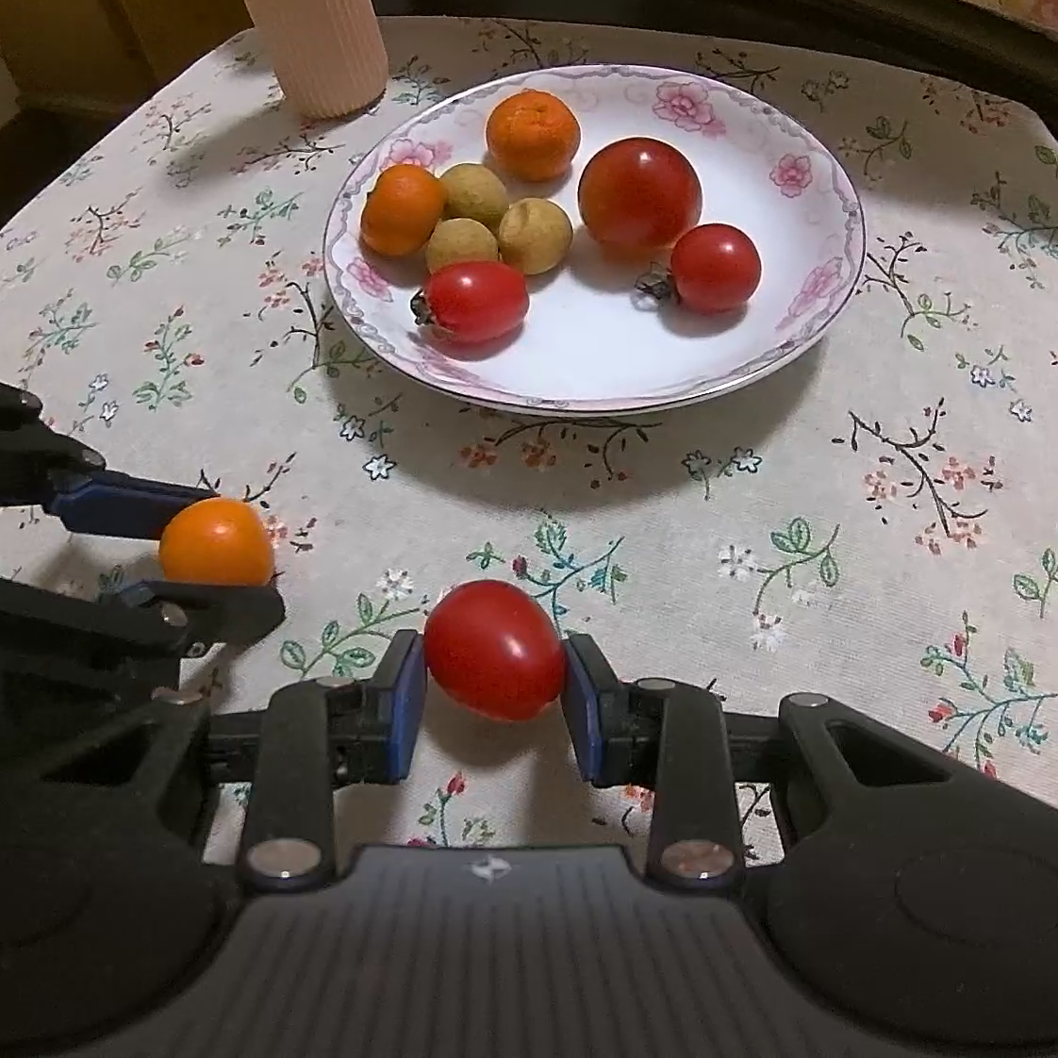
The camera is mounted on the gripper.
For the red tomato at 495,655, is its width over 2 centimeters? yep
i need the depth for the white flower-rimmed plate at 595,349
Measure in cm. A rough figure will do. 22
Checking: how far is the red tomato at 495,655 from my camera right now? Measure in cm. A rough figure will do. 13
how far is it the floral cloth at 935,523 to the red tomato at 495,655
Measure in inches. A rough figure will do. 5
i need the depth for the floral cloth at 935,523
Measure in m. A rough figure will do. 0.18
